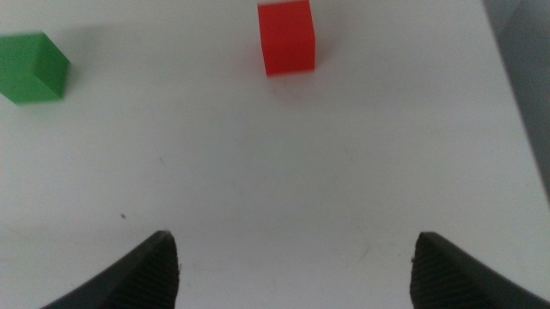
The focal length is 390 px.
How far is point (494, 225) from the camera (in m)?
0.324
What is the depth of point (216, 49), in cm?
41.4
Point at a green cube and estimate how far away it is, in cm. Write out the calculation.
Pixel: (32, 67)
Edge pixels: (34, 33), (34, 102)
Size in pixels = 102 - 33 = 69 px
Real size: about 6.8 cm
Depth = focal length * real size / size in pixels = 390 * 6.8 / 69 = 38.4 cm
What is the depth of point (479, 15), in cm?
40.6
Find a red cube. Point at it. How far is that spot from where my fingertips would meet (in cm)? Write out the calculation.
Where the fingertips would meet: pixel (296, 257), depth: about 11.9 cm
Red cube: pixel (288, 37), depth: about 34.6 cm
Forward = object depth - fingertip depth = 34.6 - 11.9 = 22.7 cm
Right of the fingertips: about 0.5 cm
Down from the fingertips: about -13.5 cm
Distance = sqrt(forward^2 + right^2 + down^2) = sqrt(22.7^2 + 0.5^2 + (-13.5)^2) = 26.4 cm
